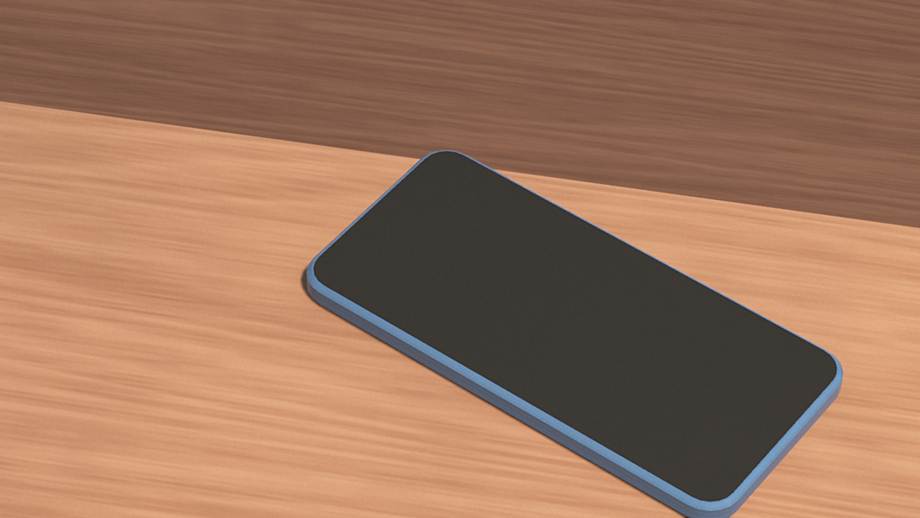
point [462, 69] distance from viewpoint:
7 feet
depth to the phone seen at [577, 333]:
3 feet
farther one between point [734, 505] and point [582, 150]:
Point [582, 150]
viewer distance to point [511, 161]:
7 feet
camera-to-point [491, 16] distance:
7 feet
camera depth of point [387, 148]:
7 feet
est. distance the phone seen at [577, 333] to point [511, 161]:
4 feet
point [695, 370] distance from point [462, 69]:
4 feet
